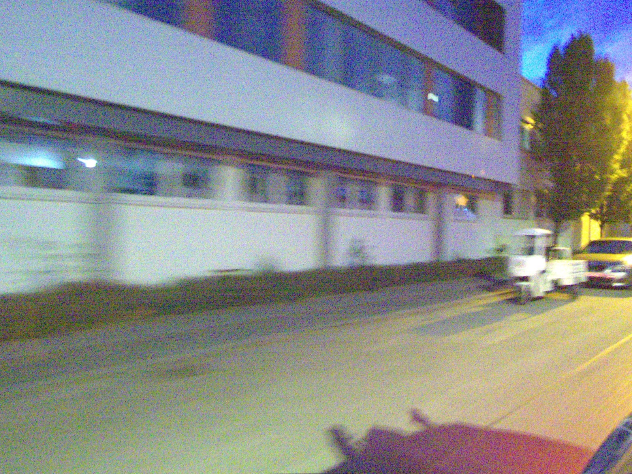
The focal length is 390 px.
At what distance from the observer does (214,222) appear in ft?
29.6

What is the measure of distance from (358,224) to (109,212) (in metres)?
6.96

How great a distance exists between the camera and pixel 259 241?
9792mm

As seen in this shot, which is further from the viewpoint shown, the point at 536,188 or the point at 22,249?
the point at 536,188

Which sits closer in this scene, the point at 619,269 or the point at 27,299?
the point at 27,299

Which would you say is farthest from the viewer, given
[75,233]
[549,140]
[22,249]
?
[549,140]

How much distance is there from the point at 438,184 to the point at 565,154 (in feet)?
25.6

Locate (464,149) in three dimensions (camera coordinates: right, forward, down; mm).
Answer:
(5373, 14153, -3039)

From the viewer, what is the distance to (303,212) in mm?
10666

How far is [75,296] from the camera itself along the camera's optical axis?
5.68 metres

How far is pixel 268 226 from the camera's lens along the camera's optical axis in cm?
996

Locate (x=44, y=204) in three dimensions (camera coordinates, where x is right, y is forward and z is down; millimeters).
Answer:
(-4799, 6921, -560)

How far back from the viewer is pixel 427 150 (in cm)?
1270

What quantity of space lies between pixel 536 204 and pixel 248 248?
57.0ft

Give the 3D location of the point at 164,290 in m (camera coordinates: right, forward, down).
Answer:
(-2.85, 7.39, 0.97)

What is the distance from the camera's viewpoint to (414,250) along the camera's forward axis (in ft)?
45.8

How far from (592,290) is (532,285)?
11.1ft

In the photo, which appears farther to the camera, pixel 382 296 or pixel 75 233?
pixel 382 296

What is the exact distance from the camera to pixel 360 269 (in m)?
10.3

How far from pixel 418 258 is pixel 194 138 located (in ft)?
30.0

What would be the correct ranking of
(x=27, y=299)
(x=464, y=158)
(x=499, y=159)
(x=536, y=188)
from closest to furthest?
1. (x=27, y=299)
2. (x=464, y=158)
3. (x=499, y=159)
4. (x=536, y=188)

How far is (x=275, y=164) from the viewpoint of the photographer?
33.4ft

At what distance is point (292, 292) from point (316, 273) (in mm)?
1479
